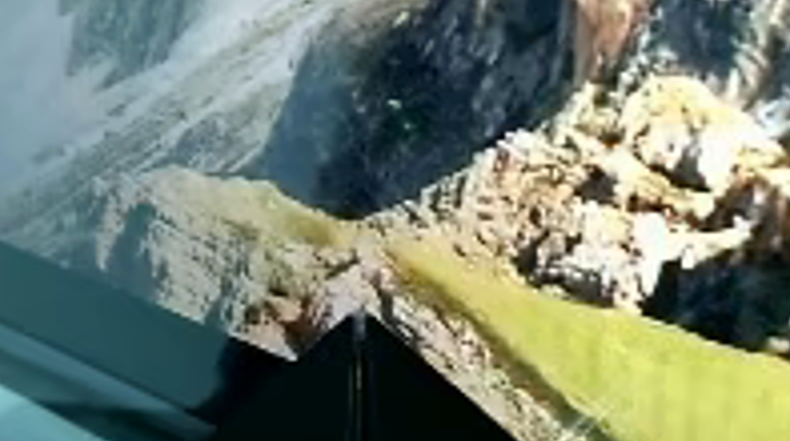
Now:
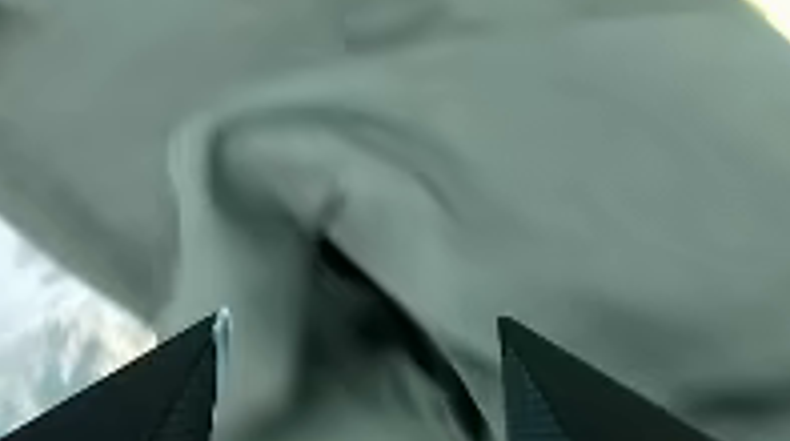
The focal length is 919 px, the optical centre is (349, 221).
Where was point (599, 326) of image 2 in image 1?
out of view
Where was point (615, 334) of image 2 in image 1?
out of view
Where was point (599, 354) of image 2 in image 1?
out of view
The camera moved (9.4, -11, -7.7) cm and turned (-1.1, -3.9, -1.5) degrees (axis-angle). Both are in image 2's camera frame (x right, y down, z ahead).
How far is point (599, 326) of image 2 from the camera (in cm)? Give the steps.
Match in image 1: out of view, so can't triangulate
Depth: about 29.4 cm
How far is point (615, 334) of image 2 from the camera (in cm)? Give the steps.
Match in image 1: out of view, so can't triangulate
Depth: about 29.3 cm
